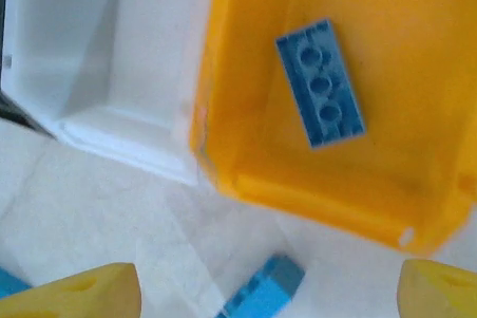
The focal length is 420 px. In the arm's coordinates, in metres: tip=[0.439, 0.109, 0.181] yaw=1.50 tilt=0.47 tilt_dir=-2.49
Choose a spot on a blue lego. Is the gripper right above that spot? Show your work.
Blue lego: at (257, 301)
Where the gripper would land: (353, 157)
Gap right in the image ≈ -0.053 m
Gap up in the image ≈ -0.086 m
Image right, in the arm's axes = (cos(yaw), sin(yaw)) = (cos(1.50), sin(1.50)) = (0.071, 0.997)
Image up, in the arm's axes = (-sin(yaw), cos(yaw)) = (-0.997, 0.071)
Move = gap right · image right + gap up · image up = -0.053 · (0.071, 0.997) + (-0.086) · (-0.997, 0.071) = (0.082, -0.059) m
Goal = tip + move = (0.439, 0.109) + (0.082, -0.059) = (0.521, 0.050) m
Distance to move = √(0.082² + (-0.059)²) = 0.101 m
Lined up (within 0.02 m)? 0.101 ≥ 0.02, so no
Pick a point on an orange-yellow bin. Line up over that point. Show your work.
Orange-yellow bin: at (245, 29)
Where the gripper would land: (353, 157)
Gap right in the image ≈ -0.045 m
Gap up in the image ≈ 0.069 m
Image right, in the arm's axes = (cos(yaw), sin(yaw)) = (cos(1.50), sin(1.50)) = (0.071, 0.997)
Image up, in the arm's axes = (-sin(yaw), cos(yaw)) = (-0.997, 0.071)
Move = gap right · image right + gap up · image up = -0.045 · (0.071, 0.997) + 0.069 · (-0.997, 0.071) = (-0.072, -0.040) m
Goal = tip + move = (0.439, 0.109) + (-0.072, -0.040) = (0.367, 0.069) m
Distance to move = √((-0.072)² + (-0.040)²) = 0.082 m
Already lined up (within 0.02 m)? 0.082 ≥ 0.02, so no
